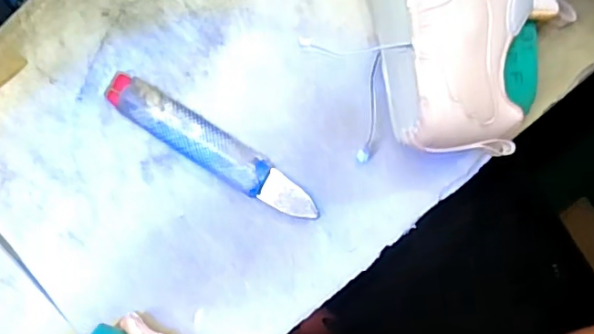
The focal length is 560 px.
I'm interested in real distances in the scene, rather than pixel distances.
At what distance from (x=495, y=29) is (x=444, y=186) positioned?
10.5cm

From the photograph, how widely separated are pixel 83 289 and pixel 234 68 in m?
0.190

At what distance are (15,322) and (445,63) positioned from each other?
34.2 cm

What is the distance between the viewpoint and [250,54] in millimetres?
386

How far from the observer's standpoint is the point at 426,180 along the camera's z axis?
374mm

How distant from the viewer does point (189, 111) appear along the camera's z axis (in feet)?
1.249

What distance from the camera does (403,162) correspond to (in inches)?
14.79

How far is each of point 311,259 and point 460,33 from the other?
0.171 m

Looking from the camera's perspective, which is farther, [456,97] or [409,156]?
[409,156]

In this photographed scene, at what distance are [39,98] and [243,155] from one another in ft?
0.508

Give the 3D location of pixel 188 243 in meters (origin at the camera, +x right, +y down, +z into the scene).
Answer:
(-0.077, 0.054, 0.386)

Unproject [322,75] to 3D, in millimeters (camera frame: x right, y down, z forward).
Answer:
(16, -61, 381)

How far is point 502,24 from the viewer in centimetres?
31.8

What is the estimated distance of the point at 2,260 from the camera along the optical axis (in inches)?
15.60

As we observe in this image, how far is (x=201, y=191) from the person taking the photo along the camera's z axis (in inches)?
15.18

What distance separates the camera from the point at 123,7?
0.394 meters

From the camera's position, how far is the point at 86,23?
396 mm

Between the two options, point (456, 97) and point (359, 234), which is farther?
point (359, 234)

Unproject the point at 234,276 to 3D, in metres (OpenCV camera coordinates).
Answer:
(-0.045, 0.077, 0.385)

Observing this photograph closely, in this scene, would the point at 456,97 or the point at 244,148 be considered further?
the point at 244,148

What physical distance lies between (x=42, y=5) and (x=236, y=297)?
250 mm
